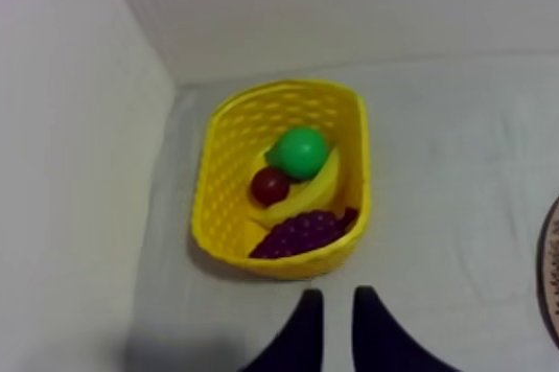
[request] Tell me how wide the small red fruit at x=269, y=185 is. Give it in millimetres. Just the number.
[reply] 48
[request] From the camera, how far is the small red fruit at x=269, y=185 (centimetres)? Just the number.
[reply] 50.4
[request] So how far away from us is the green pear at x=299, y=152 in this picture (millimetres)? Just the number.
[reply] 502
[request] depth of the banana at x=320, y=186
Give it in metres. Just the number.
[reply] 0.495
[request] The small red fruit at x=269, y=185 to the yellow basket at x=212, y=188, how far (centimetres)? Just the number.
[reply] 7.3
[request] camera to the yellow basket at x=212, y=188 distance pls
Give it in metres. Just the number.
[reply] 0.469
